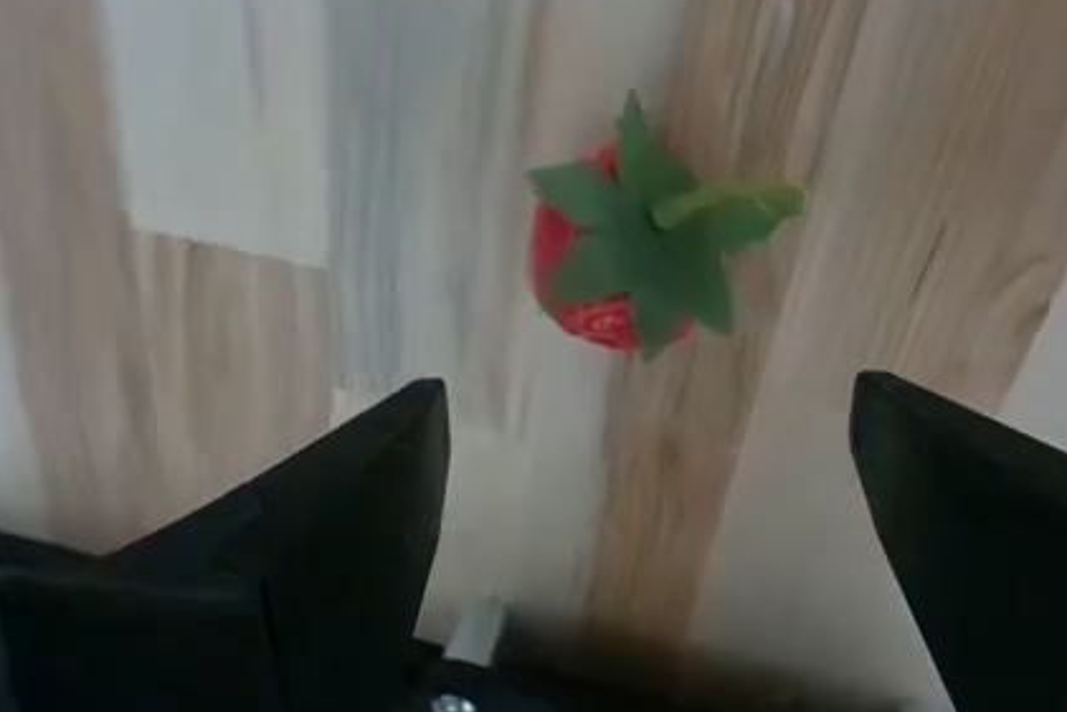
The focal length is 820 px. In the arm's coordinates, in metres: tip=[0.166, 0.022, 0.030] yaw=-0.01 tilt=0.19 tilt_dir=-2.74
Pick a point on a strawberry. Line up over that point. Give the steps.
Strawberry: pixel (639, 226)
Spot straight below the gripper: (658, 349)
Error right in the picture ≈ -0.004 m
Error up in the picture ≈ 0.019 m
Picture right, in the arm's axes = (cos(yaw), sin(yaw)) = (cos(-0.01), sin(-0.01)) = (1.000, -0.010)
Picture up, in the arm's axes = (-sin(yaw), cos(yaw)) = (0.010, 1.000)
Move = error right × picture right + error up × picture up = -0.004 × (1.000, -0.010) + 0.019 × (0.010, 1.000) = (-0.004, 0.019) m
Goal = tip + move = (0.166, 0.022) + (-0.004, 0.019) = (0.162, 0.041) m
Distance to move = √((-0.004)² + 0.019²) = 0.019 m
Lined up before moving (within 0.02 m)? 0.019 < 0.02, so yes
